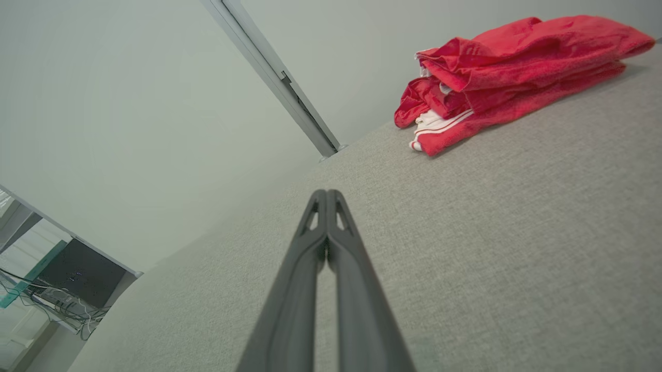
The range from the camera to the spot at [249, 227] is 41.7 centimetres.
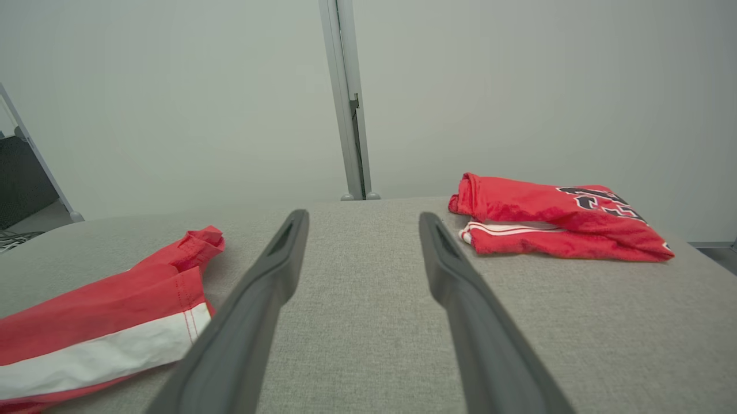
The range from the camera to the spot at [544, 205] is 32.4 centimetres.
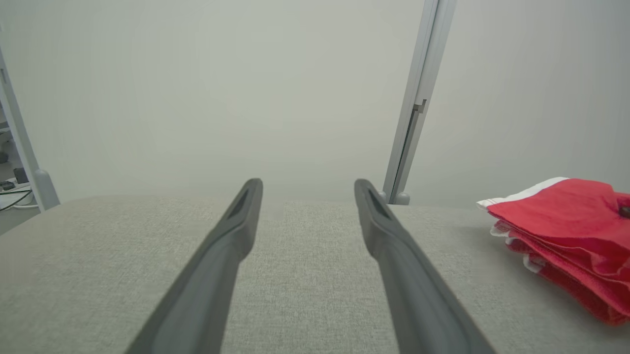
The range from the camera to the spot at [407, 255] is 6.9 centimetres.
